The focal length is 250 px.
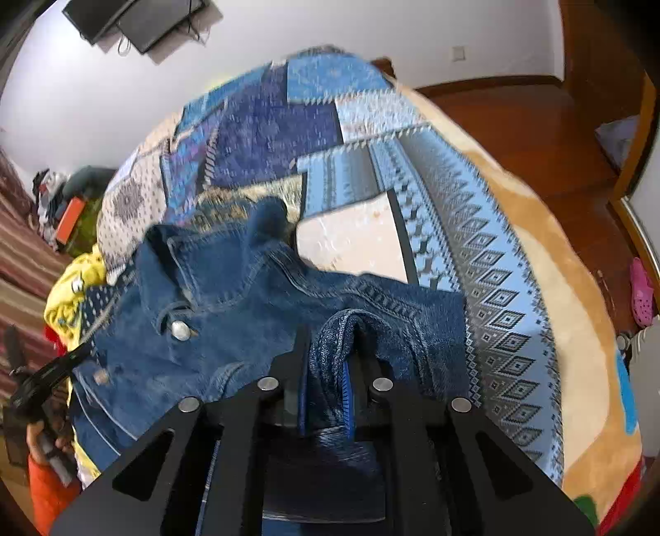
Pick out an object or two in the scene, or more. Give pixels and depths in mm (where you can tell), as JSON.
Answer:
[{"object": "patterned bedspread", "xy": [487, 264], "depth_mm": 143}, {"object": "blue denim jacket", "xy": [231, 305], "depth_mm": 190}, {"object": "pink shoe", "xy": [642, 289]}]

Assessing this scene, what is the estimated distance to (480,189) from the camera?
0.171 meters

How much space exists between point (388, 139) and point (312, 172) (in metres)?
0.105

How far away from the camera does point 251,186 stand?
0.324 m

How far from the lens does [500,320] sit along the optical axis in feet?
0.410

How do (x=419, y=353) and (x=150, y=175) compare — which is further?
(x=150, y=175)

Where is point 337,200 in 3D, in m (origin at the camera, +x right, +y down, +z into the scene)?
(0.015, -0.070, 0.239)

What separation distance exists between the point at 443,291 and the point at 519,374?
73 millimetres

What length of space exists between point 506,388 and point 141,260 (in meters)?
0.341

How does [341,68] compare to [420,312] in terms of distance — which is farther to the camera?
[341,68]

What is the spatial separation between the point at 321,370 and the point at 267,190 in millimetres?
270

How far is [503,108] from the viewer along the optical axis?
2.857 ft

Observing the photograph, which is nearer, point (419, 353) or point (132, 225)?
point (419, 353)

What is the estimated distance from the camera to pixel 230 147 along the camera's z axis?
1.170 feet

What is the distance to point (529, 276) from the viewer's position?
127 millimetres

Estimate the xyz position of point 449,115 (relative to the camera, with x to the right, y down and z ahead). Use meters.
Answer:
(0.648, -0.799, 0.986)

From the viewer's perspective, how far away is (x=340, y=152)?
303mm

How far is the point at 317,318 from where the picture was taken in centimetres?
15.7
